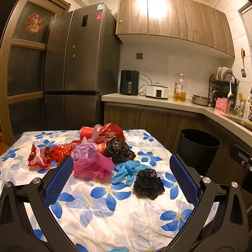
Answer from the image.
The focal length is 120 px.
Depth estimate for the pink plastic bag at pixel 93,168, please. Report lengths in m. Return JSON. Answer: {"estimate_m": 0.299}
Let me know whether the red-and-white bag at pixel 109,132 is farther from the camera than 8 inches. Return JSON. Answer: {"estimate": true}
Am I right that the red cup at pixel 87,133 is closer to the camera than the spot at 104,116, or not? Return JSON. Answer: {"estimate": true}
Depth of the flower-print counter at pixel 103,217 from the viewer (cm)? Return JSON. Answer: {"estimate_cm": 19.6}
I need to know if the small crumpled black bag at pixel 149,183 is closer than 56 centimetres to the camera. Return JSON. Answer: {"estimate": true}
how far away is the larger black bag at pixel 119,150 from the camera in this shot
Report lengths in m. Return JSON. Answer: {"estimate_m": 0.350}
